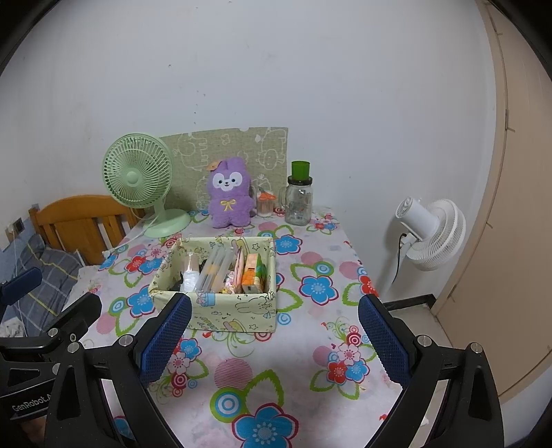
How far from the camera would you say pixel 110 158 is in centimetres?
40.3

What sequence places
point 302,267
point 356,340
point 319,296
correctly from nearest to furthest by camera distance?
point 356,340
point 319,296
point 302,267

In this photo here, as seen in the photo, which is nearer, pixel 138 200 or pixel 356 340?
pixel 356 340

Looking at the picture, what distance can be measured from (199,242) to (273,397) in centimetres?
30.8

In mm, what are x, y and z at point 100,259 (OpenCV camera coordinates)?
(-879, 117, 804)

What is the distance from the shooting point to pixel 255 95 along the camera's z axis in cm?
55.1

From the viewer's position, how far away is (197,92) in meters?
0.529

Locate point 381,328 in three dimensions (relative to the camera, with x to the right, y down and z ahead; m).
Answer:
(0.050, 0.043, 0.084)

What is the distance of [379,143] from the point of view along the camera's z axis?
2.090 feet

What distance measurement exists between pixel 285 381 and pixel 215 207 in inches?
19.57

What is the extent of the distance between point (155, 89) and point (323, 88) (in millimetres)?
552

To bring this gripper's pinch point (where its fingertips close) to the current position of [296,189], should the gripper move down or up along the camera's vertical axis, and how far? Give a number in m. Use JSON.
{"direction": "up", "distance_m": 0.167}

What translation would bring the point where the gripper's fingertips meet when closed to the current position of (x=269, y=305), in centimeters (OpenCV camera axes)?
(-0.8, 6.1, 15.8)

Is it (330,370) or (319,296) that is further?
(319,296)

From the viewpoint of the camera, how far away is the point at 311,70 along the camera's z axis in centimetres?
50.7

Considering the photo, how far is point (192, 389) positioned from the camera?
235 mm

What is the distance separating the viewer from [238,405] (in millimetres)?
220

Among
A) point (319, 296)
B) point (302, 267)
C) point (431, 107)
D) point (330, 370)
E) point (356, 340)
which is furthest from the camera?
point (431, 107)

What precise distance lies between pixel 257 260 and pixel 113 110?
2.521ft

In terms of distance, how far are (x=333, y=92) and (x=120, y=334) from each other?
84.7cm

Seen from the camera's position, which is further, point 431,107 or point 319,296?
point 431,107

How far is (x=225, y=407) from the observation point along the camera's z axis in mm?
215

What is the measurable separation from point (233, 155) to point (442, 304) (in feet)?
4.761

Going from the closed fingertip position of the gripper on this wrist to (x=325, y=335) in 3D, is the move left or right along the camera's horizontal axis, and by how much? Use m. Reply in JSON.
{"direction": "right", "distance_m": 0.084}

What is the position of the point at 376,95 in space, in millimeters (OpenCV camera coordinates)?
(346, -477, 545)

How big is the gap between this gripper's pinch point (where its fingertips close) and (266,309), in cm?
17.7

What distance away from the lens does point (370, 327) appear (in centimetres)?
9.5
